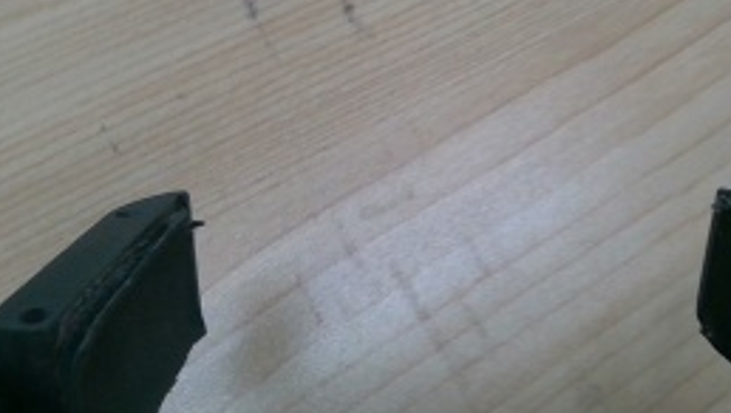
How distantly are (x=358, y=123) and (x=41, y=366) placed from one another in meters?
0.091

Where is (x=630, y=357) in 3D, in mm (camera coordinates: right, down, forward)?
(53, 31, 123)

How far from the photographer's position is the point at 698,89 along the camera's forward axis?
0.140 m

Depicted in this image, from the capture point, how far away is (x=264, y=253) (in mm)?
133

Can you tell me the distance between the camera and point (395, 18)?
14.9 cm

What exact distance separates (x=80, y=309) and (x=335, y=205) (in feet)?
0.242

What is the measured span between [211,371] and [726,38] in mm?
140

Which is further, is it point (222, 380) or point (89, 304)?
point (222, 380)

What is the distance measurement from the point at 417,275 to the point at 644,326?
0.156 feet

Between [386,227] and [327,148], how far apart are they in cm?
2.3

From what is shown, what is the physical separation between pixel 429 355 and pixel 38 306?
0.258ft

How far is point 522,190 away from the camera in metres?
0.134

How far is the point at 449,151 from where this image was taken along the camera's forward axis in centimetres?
13.8

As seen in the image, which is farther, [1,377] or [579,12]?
[579,12]

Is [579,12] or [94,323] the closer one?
[94,323]

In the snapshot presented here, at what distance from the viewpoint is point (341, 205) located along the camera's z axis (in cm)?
13.5

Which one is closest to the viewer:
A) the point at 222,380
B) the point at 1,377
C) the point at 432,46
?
the point at 1,377

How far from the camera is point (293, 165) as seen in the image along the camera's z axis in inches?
5.45

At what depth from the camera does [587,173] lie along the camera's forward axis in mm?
135

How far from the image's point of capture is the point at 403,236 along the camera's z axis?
0.133 m

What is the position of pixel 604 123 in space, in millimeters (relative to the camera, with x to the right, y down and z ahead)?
(55, -19, 138)

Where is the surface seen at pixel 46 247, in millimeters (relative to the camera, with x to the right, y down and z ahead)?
(-69, 9, 135)

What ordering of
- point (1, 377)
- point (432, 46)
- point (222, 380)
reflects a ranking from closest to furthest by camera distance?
1. point (1, 377)
2. point (222, 380)
3. point (432, 46)
